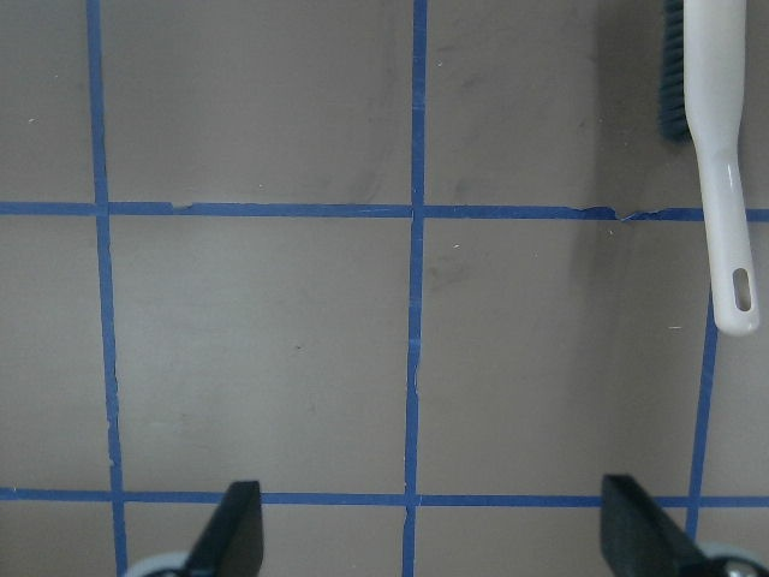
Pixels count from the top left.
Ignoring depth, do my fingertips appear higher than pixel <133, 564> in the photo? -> Yes.
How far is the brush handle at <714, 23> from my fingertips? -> Something like 0.365 m.
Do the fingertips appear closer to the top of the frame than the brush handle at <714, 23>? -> No.
